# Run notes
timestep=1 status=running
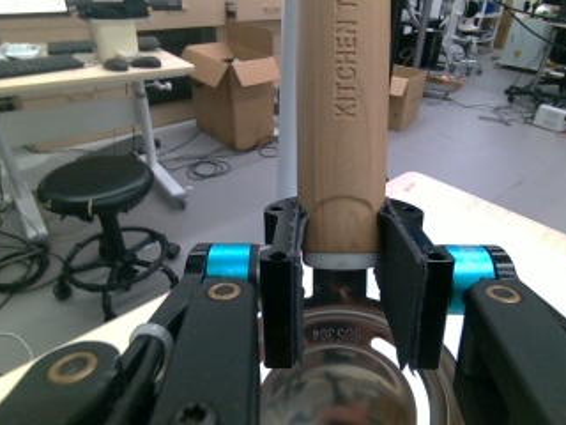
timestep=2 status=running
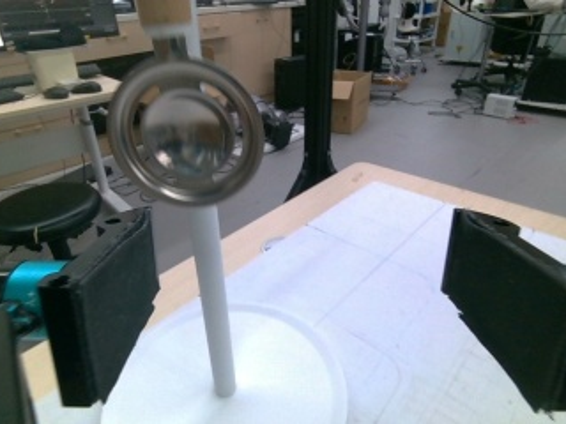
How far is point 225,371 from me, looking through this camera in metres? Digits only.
0.31

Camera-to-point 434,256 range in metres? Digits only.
0.51

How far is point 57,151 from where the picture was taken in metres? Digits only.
1.74

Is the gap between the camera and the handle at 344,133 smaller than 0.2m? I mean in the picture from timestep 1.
yes

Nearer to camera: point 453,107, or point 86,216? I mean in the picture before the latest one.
point 86,216

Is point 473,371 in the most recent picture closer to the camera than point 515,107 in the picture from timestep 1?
yes

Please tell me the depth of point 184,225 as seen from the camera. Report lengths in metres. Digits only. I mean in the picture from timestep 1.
1.70

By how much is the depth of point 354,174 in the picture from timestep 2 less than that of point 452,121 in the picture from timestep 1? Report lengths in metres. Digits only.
2.23

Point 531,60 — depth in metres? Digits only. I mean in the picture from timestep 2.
3.22

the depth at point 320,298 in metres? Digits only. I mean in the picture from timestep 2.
0.44

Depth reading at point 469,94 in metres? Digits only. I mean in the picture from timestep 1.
3.66

